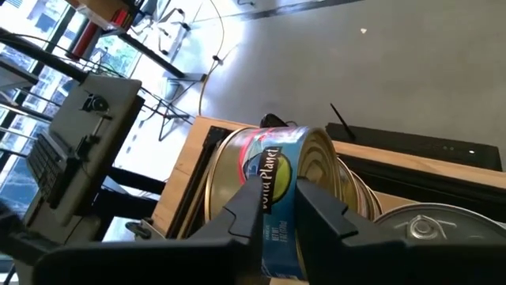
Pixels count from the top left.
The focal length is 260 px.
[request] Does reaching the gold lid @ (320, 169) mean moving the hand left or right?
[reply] Right.
